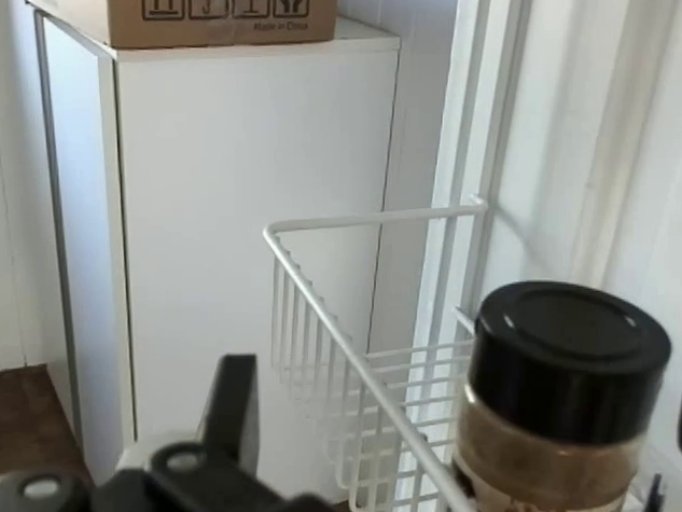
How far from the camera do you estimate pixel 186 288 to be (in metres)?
0.918

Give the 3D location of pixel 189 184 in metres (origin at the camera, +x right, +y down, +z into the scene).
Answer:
(-0.167, -0.078, 0.868)

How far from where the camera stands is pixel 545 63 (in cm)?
33.1

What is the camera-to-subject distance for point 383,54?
92.3cm

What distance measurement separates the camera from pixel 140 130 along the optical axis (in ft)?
2.688

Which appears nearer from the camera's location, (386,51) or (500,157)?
(500,157)

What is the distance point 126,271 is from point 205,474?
794 millimetres

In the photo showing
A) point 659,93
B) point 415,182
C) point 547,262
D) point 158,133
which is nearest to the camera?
point 659,93

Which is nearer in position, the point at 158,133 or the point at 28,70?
the point at 158,133

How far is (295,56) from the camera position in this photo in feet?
2.846

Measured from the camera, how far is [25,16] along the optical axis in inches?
41.89

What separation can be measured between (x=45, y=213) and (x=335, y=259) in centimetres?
46.4

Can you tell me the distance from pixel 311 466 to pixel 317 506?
1.073 meters

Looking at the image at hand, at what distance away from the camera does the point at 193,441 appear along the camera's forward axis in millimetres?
117

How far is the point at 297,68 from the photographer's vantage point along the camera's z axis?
2.870 feet

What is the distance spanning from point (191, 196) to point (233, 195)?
0.049 metres

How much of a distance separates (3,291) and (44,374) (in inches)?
6.80

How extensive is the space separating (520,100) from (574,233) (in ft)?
0.212

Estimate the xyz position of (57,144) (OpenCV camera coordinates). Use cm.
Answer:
(-36.3, -14.2, 101.1)

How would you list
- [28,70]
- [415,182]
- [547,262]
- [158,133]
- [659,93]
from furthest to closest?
[28,70]
[415,182]
[158,133]
[547,262]
[659,93]

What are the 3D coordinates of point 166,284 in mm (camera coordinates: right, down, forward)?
(-200, 32, 903)

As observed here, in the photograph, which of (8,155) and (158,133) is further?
(8,155)

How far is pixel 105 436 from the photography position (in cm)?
105.4
